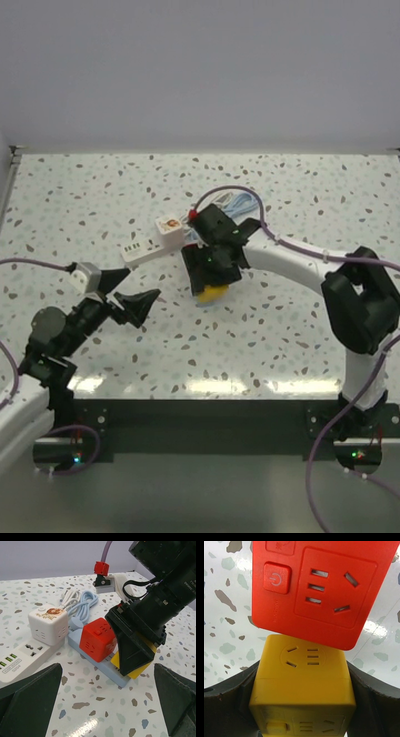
Along the line the hand is pointing, how far ahead of the fingertips does the pale blue power strip at (105, 670) lie? Answer in cm. A rough figure will do. Format: JSON
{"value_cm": 10}
Gripper needs to go left or right to reach the pale blue power strip at (105, 670)? Format: JSON
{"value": "left"}
